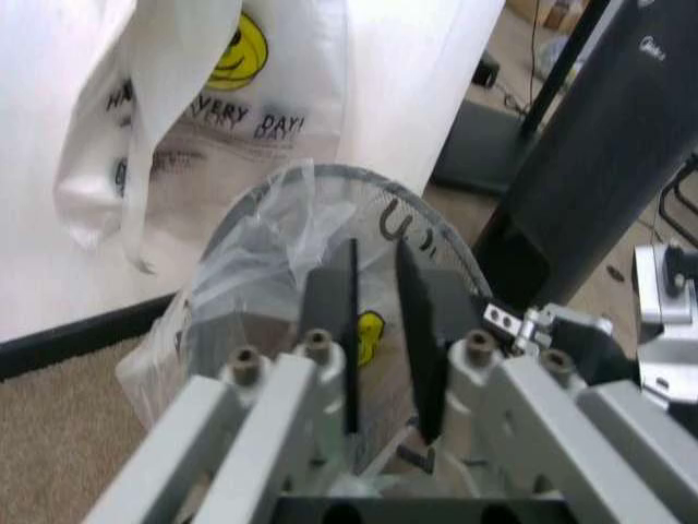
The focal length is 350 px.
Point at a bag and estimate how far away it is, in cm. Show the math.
Location: (267, 108)
Opposite edges: (68, 134), (339, 134)
Span in pixels = 339 - 68 = 271 px
Actual span: about 28.1 cm
Distance from the camera = focal length * actual span / span in pixels = 350 * 28.1 / 271 = 36.3 cm
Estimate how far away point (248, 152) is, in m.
0.418
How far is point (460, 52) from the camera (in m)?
0.615
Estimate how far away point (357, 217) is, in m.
0.316
